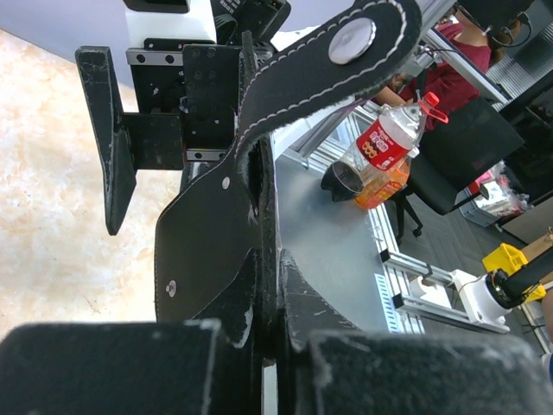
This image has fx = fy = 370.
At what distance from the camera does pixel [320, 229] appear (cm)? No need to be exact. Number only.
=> 86
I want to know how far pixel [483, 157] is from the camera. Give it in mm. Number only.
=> 2656
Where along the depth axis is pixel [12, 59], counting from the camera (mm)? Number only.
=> 639
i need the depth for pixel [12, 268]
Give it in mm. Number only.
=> 451
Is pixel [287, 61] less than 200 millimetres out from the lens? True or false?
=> True
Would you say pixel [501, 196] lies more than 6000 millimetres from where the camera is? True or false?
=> False
